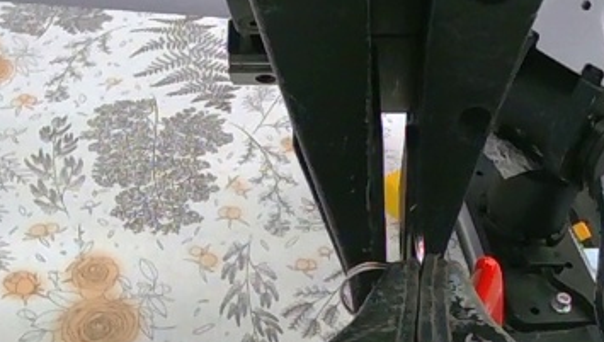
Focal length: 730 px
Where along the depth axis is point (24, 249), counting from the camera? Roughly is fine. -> Around 48 cm.
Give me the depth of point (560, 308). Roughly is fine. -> Around 46 cm.
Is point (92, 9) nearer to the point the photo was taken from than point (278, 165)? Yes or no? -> No.
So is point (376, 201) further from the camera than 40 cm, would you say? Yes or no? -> No.
